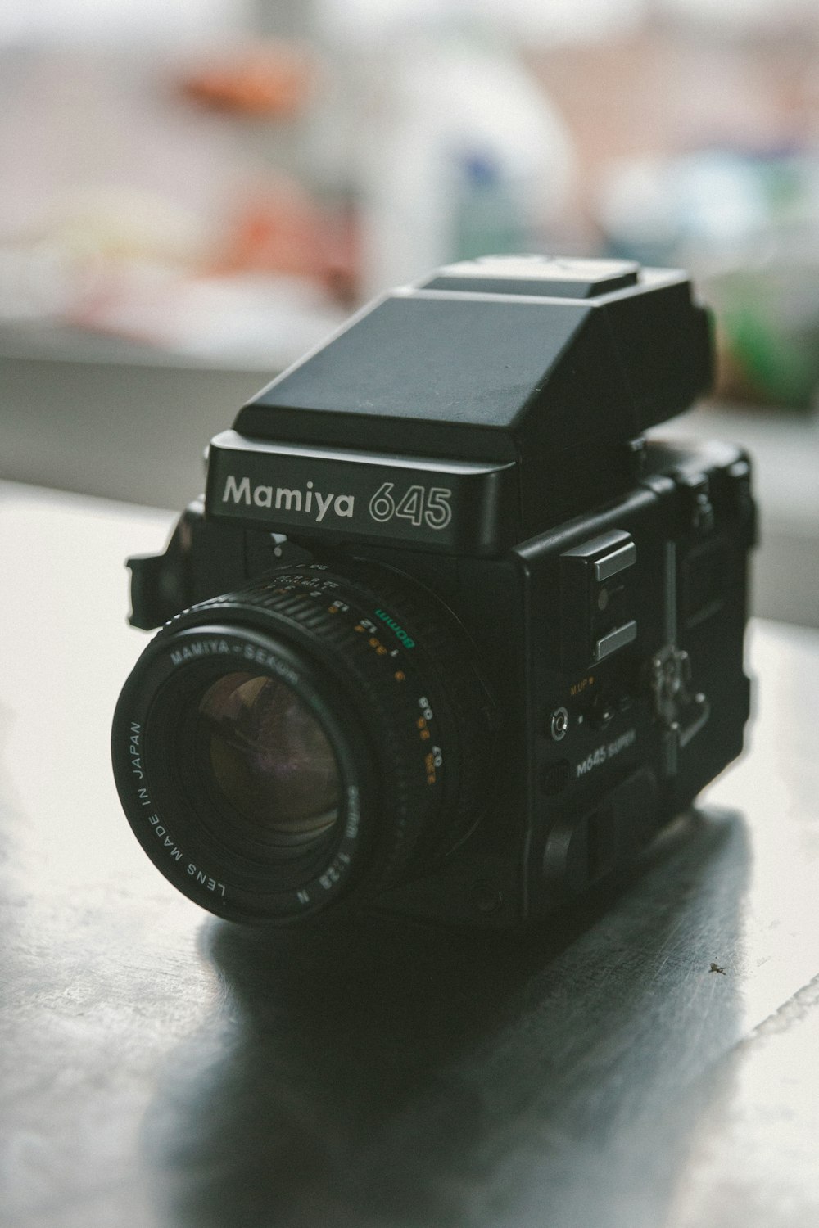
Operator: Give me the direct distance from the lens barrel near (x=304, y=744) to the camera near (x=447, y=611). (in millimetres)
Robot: 42
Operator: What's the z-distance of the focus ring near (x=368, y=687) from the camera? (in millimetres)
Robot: 466
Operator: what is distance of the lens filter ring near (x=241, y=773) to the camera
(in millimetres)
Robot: 502
